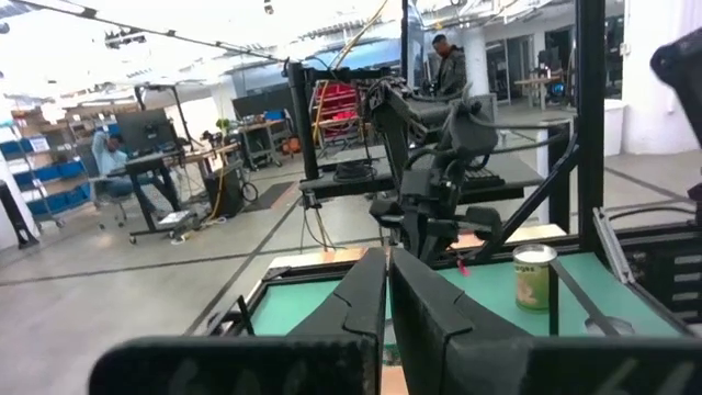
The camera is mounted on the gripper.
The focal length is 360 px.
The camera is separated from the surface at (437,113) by 0.57 m.
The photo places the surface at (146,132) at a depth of 4.14 m.
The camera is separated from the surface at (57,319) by 2.84 m.
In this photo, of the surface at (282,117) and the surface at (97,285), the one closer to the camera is the surface at (97,285).
